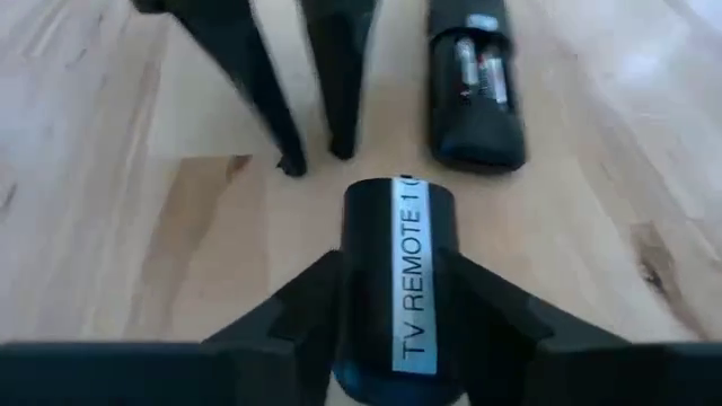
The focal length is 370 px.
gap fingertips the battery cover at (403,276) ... 1.4cm
